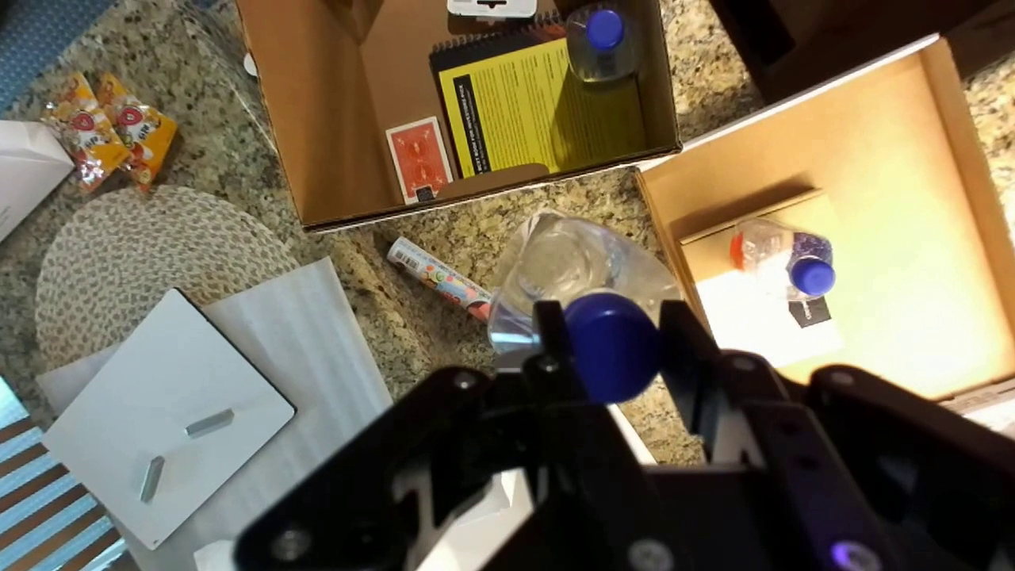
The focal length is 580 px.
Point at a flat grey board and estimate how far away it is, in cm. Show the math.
Location: (170, 419)
Opposite edges: (106, 362), (224, 482)
Apparent size = √((224 - 106)² + (482 - 362)²) = 168 px
Real size ≈ 20.1 cm
Depth = focal length × real size / apparent size = 580 × 20.1 / 168 = 69.4 cm
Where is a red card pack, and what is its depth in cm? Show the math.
Location: (421, 159)
Opposite edges: (396, 167), (443, 154)
Apparent size = √((443 - 396)² + (167 - 154)²) = 49 px
Real size ≈ 6.1 cm
Depth = focal length × real size / apparent size = 580 × 6.1 / 49 = 72.2 cm
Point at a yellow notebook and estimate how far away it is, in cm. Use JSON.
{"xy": [515, 103], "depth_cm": 64.4}
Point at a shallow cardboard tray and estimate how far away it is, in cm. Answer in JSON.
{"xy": [911, 199], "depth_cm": 64.4}
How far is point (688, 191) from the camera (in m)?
0.677
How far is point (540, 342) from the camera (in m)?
0.149
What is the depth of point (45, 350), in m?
0.715
